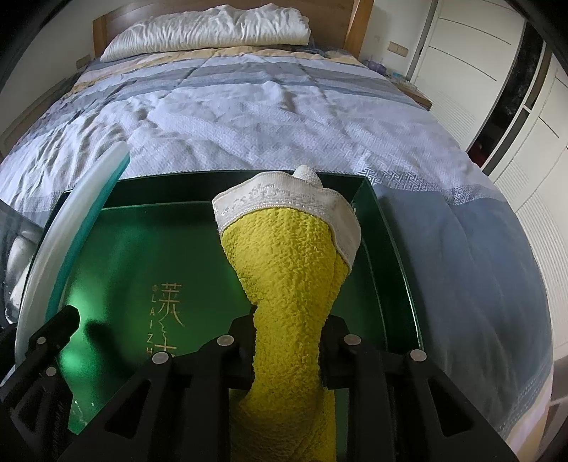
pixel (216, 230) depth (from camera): 0.165 m
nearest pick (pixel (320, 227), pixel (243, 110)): pixel (320, 227)
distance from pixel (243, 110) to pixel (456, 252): 0.318 m
